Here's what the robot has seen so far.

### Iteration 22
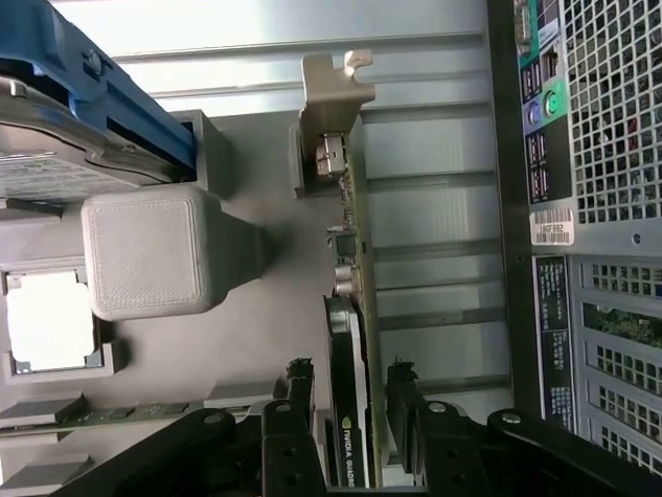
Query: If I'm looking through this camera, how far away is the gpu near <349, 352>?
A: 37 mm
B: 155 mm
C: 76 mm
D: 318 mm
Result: B
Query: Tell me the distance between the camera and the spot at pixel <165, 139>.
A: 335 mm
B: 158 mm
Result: B

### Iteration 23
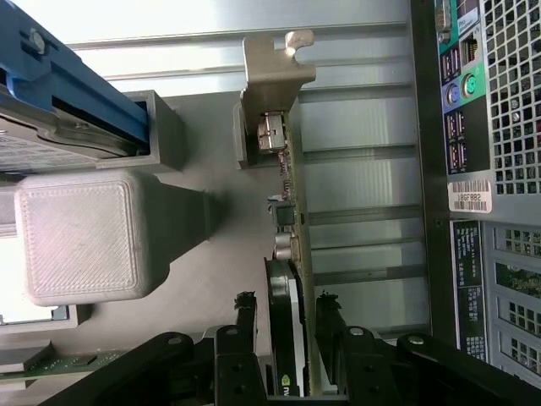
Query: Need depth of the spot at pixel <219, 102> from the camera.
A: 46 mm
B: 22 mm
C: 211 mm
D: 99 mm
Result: C

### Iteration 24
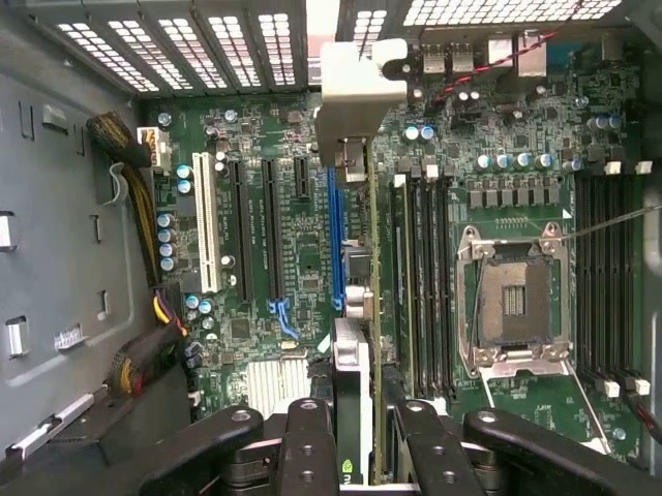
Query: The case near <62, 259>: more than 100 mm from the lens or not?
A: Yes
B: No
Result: A
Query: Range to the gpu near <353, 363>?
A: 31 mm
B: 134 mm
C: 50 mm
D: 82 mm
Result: B
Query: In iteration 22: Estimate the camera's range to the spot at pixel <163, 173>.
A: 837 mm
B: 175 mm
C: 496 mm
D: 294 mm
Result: B
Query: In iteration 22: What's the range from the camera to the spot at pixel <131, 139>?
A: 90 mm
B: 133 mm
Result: B
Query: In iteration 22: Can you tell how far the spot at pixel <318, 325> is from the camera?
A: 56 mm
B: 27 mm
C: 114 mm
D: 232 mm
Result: D
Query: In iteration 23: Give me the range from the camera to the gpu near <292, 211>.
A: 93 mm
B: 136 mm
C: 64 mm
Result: B
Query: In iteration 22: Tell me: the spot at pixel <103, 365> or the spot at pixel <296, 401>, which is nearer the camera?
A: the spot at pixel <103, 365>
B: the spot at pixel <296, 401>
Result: B
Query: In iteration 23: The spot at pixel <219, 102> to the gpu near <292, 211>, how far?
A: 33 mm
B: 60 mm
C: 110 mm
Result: C
